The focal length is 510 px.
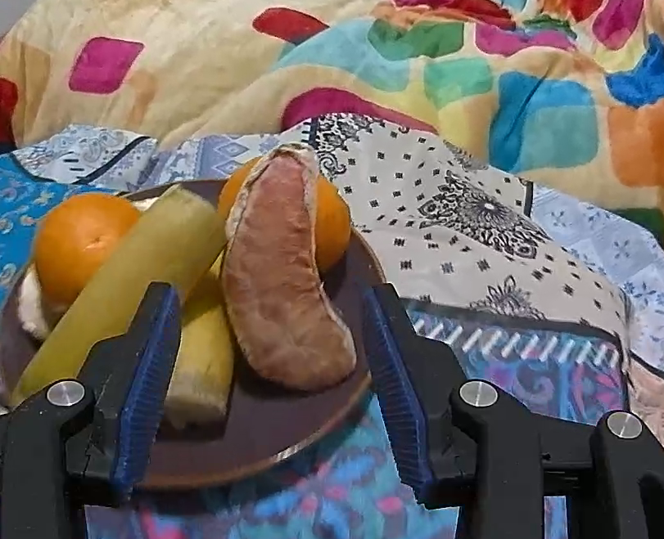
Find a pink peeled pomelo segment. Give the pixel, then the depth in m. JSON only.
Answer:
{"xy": [282, 280], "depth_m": 0.199}

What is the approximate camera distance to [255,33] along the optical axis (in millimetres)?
525

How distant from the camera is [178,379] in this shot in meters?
0.183

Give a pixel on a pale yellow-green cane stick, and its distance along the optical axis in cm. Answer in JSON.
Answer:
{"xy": [127, 289], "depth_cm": 17.6}

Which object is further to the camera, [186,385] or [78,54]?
[78,54]

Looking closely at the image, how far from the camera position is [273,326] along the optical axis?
0.201 m

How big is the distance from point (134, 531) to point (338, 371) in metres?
0.107

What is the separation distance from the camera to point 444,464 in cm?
7.4

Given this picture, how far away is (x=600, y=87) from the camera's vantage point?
489 mm

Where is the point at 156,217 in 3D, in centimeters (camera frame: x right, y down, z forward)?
(-6.7, -1.9, 18.6)

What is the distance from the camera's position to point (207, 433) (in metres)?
0.199

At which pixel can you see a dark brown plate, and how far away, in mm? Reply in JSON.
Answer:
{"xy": [266, 452], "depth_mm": 184}

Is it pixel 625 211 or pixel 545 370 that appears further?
pixel 625 211

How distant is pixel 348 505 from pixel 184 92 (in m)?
0.439

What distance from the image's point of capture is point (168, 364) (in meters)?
0.103

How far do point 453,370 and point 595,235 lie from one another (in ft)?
1.290

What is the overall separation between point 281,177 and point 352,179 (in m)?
0.193

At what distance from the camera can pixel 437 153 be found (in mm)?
389

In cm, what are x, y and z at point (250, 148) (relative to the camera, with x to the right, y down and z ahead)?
(-7.1, -10.6, 43.1)

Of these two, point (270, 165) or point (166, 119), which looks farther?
point (166, 119)
